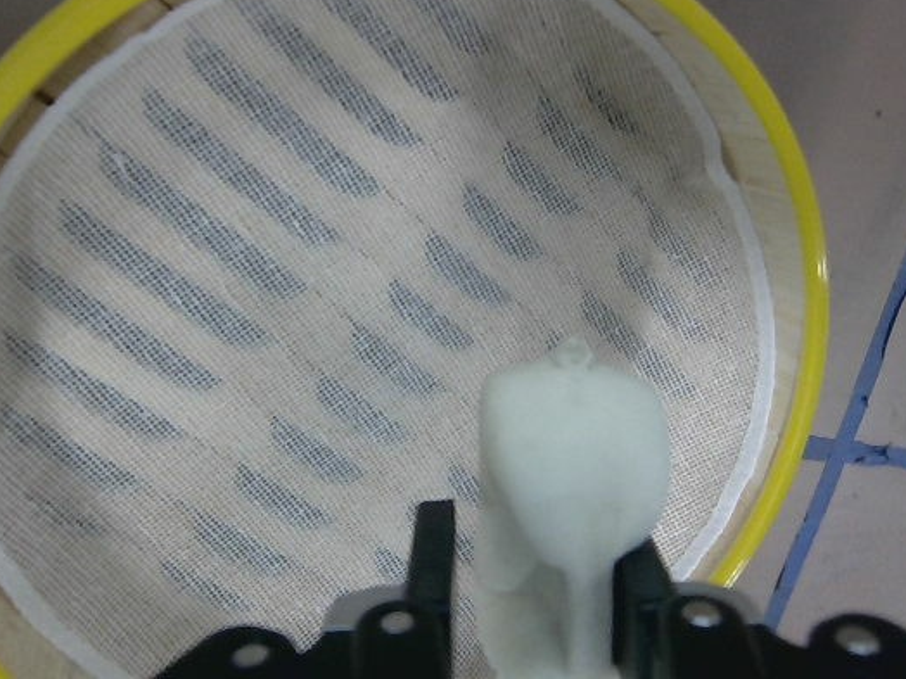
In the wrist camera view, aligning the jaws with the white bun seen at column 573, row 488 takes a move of 0.8 centimetres to the right and 1.7 centimetres up.
